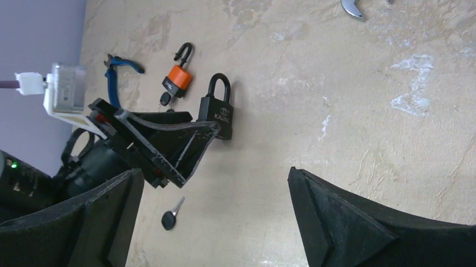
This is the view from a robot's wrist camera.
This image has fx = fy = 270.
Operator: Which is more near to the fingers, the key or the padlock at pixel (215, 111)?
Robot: the padlock
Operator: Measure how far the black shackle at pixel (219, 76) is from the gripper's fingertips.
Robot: ~9.3 in
